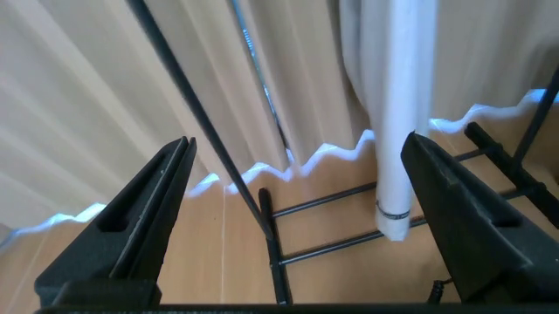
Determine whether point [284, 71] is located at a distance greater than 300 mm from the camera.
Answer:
yes
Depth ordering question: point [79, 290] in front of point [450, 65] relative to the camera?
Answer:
yes
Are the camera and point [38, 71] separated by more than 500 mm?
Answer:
yes
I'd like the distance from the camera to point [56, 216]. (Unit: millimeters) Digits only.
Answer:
1125
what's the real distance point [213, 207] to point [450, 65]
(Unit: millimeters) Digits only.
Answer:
848
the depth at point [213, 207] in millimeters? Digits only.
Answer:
997
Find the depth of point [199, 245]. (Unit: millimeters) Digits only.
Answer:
918
